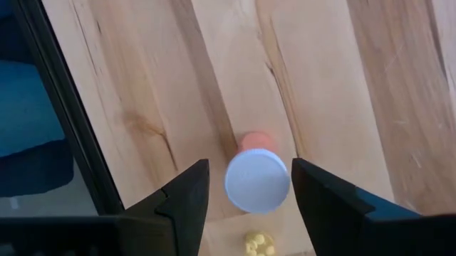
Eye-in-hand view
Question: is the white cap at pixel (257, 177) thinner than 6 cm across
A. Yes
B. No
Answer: A. Yes

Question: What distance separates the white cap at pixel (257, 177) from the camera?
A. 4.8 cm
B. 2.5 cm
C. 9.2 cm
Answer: C. 9.2 cm

